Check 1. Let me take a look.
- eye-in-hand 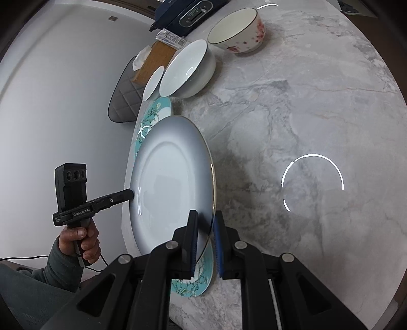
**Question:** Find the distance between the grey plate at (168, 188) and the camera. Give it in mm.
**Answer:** Around 171 mm.

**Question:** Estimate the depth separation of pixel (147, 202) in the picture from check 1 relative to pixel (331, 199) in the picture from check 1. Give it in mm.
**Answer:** About 103 mm further away.

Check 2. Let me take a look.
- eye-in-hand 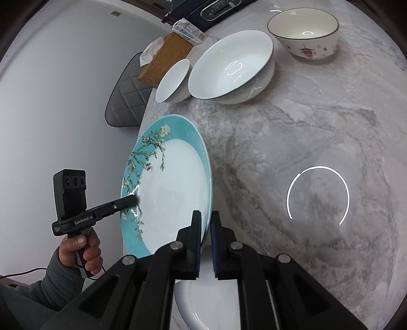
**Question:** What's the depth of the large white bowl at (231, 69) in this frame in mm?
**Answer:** Estimated at 233 mm.

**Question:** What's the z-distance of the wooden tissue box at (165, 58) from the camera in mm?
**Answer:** The camera is 365 mm from the wooden tissue box at (165, 58).

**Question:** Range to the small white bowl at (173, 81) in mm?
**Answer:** 308 mm.

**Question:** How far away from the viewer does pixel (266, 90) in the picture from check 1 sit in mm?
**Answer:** Approximately 172 mm.

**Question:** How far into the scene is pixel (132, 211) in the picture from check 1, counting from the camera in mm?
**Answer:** It's roughly 242 mm from the lens.

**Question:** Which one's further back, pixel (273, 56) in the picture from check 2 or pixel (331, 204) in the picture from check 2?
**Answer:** Pixel (273, 56) in the picture from check 2.

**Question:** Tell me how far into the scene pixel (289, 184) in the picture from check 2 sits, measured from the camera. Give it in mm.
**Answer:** About 146 mm from the camera.

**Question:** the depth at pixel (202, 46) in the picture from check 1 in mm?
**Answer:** The depth is 242 mm.

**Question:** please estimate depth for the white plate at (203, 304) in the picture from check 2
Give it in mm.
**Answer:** 181 mm from the camera.

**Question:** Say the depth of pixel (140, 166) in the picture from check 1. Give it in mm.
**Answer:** Approximately 229 mm.

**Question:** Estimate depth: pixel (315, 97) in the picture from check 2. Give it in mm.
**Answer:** Roughly 131 mm from the viewpoint.

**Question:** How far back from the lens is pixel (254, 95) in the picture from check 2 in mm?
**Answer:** I'd say 175 mm.

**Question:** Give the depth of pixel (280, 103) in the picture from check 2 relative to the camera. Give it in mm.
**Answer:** Close to 164 mm.

